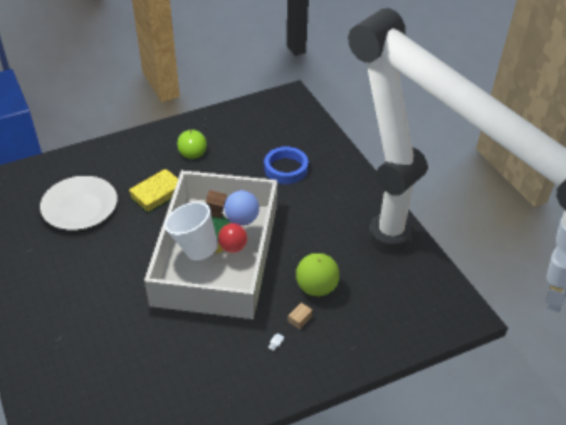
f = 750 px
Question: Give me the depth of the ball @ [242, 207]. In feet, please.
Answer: Close to 4.7 ft.

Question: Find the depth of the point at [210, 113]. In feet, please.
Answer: The depth is 5.9 ft.

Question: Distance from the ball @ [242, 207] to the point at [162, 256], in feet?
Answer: 0.6 ft or so.

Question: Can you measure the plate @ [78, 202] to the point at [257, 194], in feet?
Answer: I get 1.3 ft.

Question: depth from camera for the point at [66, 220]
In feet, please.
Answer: Somewhere near 5.1 ft.

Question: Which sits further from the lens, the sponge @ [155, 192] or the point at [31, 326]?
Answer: The sponge @ [155, 192] is further.

